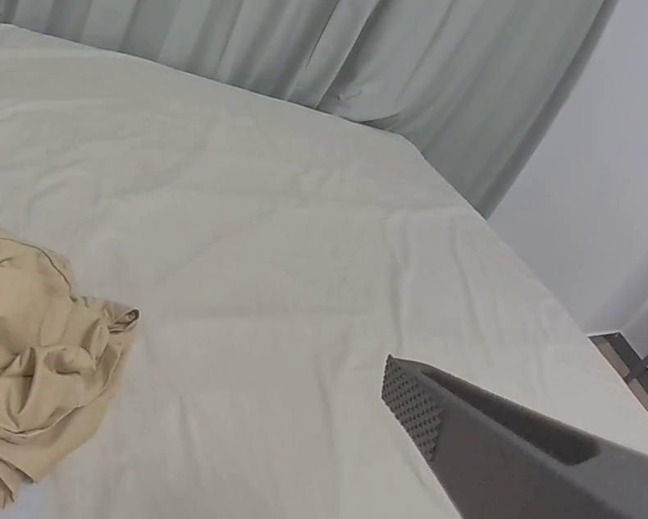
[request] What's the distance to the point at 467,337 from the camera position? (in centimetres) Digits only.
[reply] 84.7
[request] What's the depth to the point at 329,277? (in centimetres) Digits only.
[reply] 75.7
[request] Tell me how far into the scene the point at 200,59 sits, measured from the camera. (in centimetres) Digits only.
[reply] 123.0
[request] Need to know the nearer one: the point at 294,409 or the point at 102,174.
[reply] point at 294,409
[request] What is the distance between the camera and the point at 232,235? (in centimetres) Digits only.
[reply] 69.7
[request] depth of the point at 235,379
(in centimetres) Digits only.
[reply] 50.4
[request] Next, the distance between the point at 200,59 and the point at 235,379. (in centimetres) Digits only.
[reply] 110.4
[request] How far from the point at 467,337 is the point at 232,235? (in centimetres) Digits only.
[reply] 48.6
